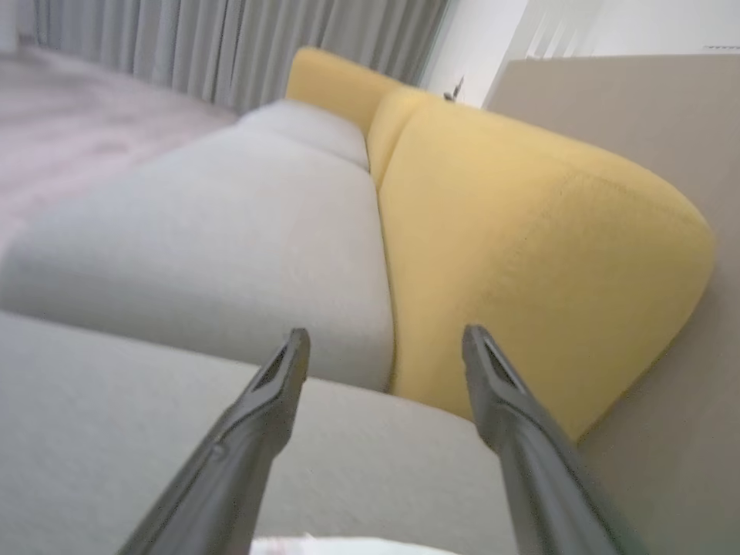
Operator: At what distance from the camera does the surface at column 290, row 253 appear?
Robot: The surface at column 290, row 253 sits about 0.644 m away.
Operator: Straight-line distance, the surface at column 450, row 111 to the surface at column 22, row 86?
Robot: Somewhere around 2.332 m.
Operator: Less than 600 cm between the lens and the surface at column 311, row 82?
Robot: Yep.
